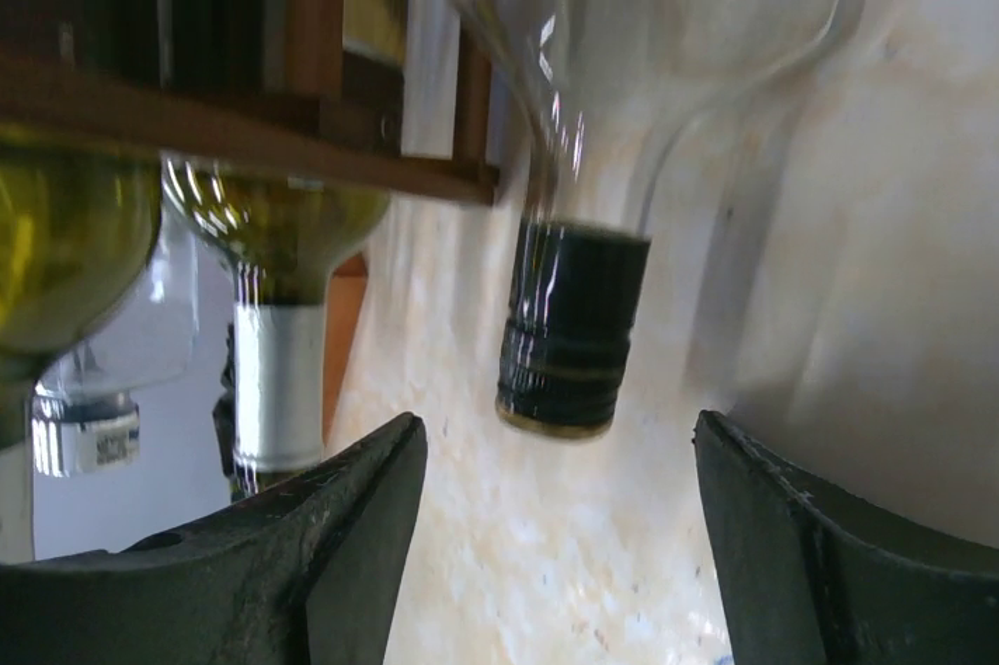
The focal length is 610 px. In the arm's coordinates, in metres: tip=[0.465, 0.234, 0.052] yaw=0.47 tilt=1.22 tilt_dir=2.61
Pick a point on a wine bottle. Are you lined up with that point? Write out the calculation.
Wine bottle: at (72, 198)
Spot straight below the gripper: (562, 423)
Gap right in the image ≈ -0.017 m
Gap up in the image ≈ 0.044 m
Image right, in the arm's axes = (cos(yaw), sin(yaw)) = (cos(0.47), sin(0.47)) = (0.892, 0.453)
Image up, in the arm's axes = (-sin(yaw), cos(yaw)) = (-0.453, 0.892)
Move = gap right * image right + gap up * image up = -0.017 * (0.892, 0.453) + 0.044 * (-0.453, 0.892) = (-0.035, 0.032) m
Goal = tip + move = (0.465, 0.234) + (-0.035, 0.032) = (0.430, 0.266) m
Distance to move = sqrt((-0.035)^2 + 0.032^2) = 0.047 m
Lined up (within 0.02 m)? 0.047 >= 0.02, so no
